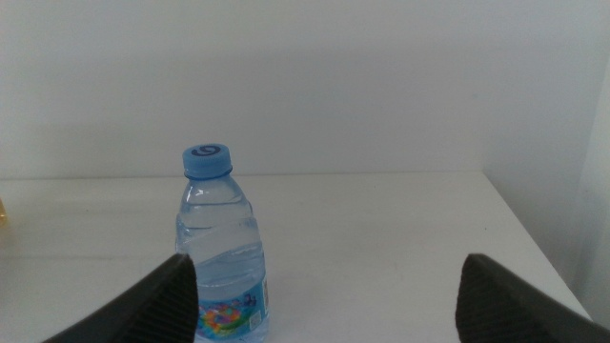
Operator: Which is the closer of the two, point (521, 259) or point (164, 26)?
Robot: Point (521, 259)
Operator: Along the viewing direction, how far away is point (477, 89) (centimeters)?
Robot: Approx. 59.9cm
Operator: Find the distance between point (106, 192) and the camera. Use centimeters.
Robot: Approx. 62.7cm
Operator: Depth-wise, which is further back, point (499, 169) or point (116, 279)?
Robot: Point (499, 169)
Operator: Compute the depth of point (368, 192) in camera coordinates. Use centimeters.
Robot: Approx. 59.2cm
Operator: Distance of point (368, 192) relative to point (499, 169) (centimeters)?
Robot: Approx. 21.5cm
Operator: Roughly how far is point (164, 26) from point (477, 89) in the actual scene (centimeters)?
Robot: Approx. 43.7cm
